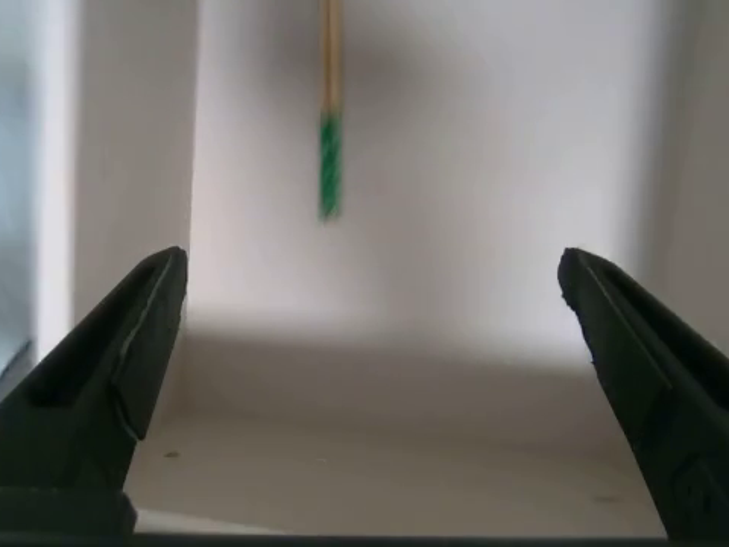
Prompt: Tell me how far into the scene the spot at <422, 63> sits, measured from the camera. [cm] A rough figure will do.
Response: 31 cm

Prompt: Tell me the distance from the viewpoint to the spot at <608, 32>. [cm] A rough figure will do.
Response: 30 cm

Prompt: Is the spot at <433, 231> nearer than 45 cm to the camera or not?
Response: yes

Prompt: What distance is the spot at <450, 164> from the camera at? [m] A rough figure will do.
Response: 0.31 m

